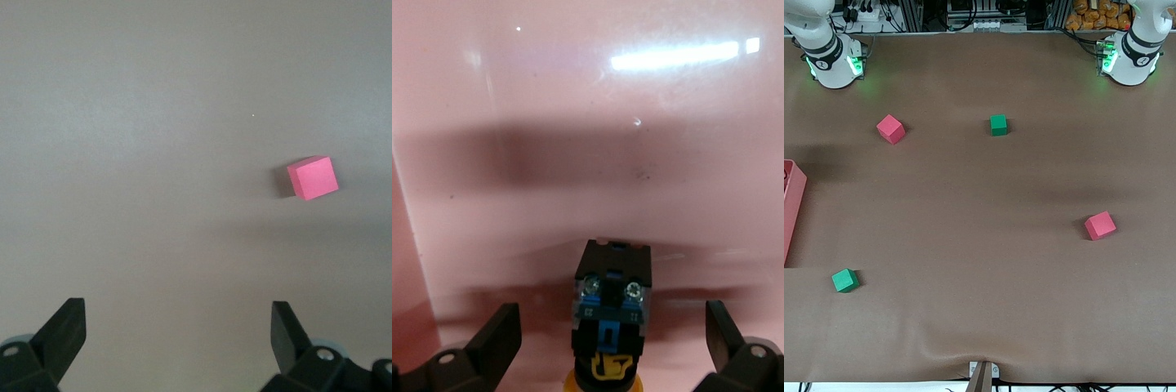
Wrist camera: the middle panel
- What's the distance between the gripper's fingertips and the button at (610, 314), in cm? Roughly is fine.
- ~4 centimeters.
